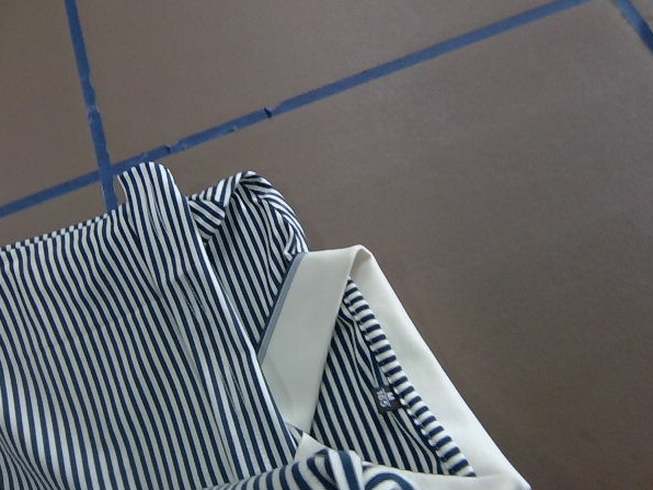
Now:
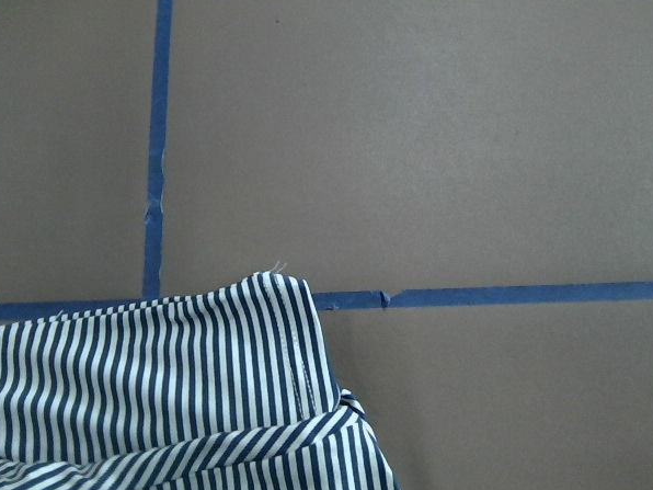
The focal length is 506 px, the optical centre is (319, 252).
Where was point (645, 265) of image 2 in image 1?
[449, 28]
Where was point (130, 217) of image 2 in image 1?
[78, 122]
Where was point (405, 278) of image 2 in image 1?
[280, 94]
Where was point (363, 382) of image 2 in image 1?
[267, 168]
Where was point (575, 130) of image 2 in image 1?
out of view
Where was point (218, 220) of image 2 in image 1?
[139, 104]
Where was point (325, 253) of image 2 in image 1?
[220, 98]
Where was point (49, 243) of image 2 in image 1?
[26, 157]
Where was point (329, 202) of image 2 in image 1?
[213, 66]
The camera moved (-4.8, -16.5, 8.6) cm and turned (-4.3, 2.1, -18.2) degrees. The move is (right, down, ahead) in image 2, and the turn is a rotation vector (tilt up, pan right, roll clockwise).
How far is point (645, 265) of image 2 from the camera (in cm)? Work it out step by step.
Same point in image 1: (449, 28)
Lens distortion: small
With the camera's turn undone = (449, 28) rotated by (4.3, -2.1, 18.2) degrees = (504, 35)
Parallax in y = 35 - 265 = -230 px
Pixels from centre = 35 - 252 = -217 px
Depth = (focal length · move down - pixels from centre · move ahead) / parallax = (506 · (-16.5) - (-217) · 8.6) / (-230) = (-8349 - (-1866.2)) / (-230) = -6482.8 / (-230) = 28.2 cm
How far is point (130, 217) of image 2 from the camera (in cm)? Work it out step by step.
Same point in image 1: (78, 122)
Lens distortion: small
With the camera's turn undone = (78, 122) rotated by (4.3, -2.1, 18.2) degrees = (110, 3)
Parallax in y = 3 - 217 = -214 px
Pixels from centre = 3 - 252 = -249 px
Depth = (focal length · move down - pixels from centre · move ahead) / parallax = (506 · (-16.5) - (-249) · 8.6) / (-214) = (-8349 - (-2141.4)) / (-214) = -6207.6 / (-214) = 29.0 cm
